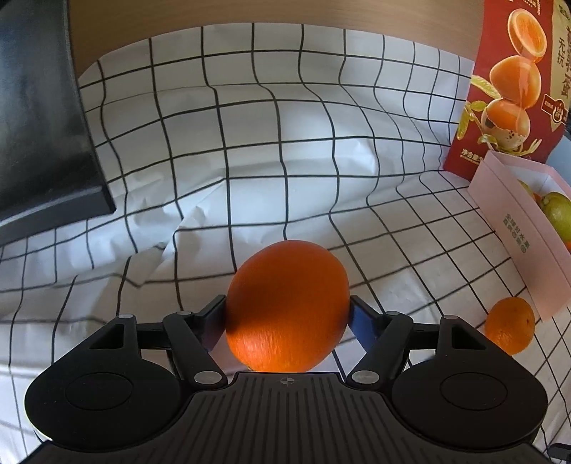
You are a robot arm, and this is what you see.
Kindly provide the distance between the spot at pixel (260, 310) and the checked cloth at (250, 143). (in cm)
about 14.9cm

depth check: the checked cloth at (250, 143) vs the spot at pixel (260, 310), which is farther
the checked cloth at (250, 143)

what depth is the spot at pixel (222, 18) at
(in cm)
about 17.3cm

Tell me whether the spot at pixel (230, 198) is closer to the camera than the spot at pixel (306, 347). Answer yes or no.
no

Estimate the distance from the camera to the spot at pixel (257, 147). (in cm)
about 21.6cm

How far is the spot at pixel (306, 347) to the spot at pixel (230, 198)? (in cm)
about 13.4cm

